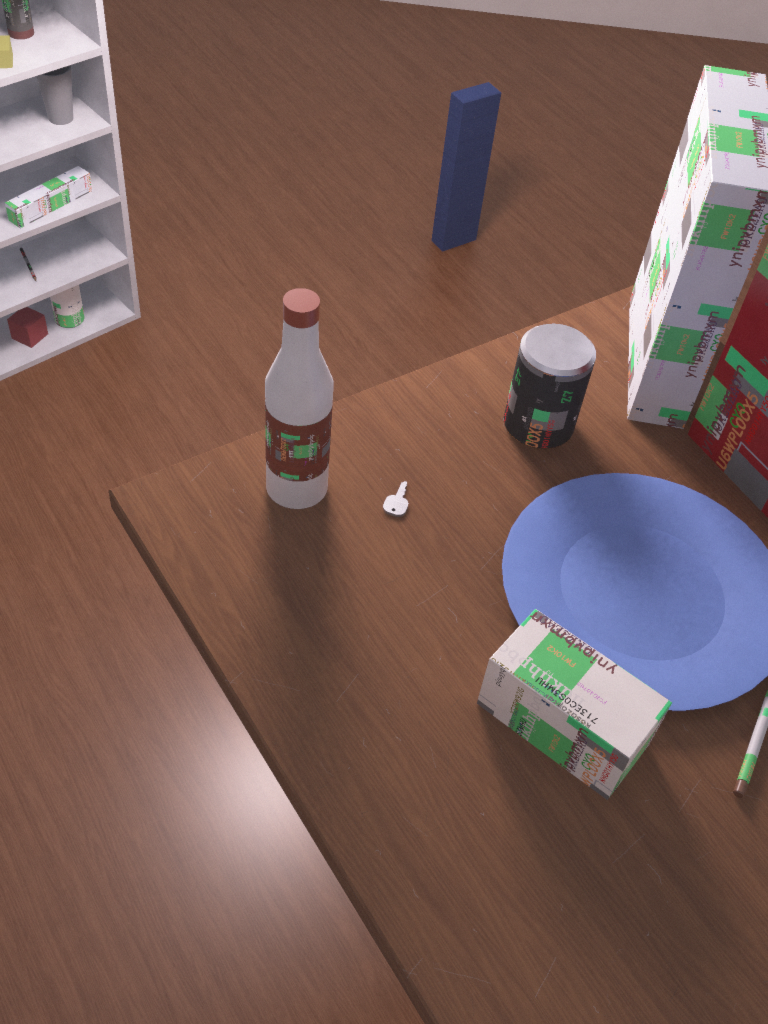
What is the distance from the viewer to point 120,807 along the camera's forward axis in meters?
1.814

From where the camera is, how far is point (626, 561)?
3.420 ft

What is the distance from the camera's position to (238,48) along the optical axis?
3.366m

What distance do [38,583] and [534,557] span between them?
131.8cm

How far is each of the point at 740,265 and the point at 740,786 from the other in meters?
0.460

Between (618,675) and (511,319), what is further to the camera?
(511,319)

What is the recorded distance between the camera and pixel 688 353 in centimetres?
108.8

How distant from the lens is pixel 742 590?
3.362ft

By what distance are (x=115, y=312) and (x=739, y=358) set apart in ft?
5.925

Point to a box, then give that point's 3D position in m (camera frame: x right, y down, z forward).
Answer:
(571, 702), at (0.146, 0.149, 0.862)

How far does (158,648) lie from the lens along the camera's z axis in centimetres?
201.0

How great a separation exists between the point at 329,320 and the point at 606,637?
1.752m

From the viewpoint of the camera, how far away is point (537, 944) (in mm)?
814

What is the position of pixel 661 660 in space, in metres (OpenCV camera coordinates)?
(0.245, 0.131, 0.975)

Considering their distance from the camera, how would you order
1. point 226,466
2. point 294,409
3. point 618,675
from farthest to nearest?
point 226,466, point 294,409, point 618,675

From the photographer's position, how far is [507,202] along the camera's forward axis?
2968 mm

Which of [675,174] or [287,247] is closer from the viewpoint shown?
[675,174]

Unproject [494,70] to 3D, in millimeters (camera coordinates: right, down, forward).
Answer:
(340, -1359, 3401)

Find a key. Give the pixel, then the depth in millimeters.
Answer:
(396,502), 1067 millimeters
